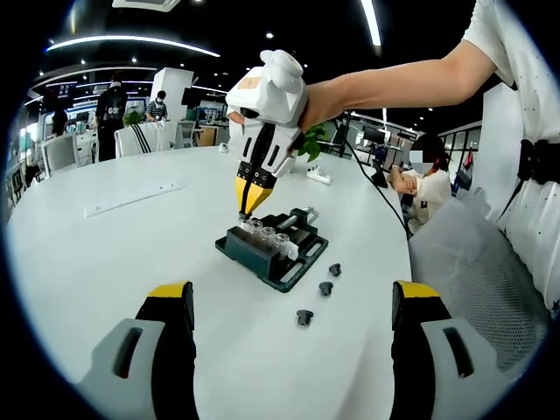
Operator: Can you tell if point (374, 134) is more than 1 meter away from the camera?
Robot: yes
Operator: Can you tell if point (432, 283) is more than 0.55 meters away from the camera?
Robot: no
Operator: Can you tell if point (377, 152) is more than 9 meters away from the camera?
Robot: no
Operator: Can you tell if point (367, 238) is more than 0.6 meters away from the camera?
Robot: no
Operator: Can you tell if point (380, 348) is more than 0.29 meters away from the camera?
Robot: no
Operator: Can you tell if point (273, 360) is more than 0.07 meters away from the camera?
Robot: yes
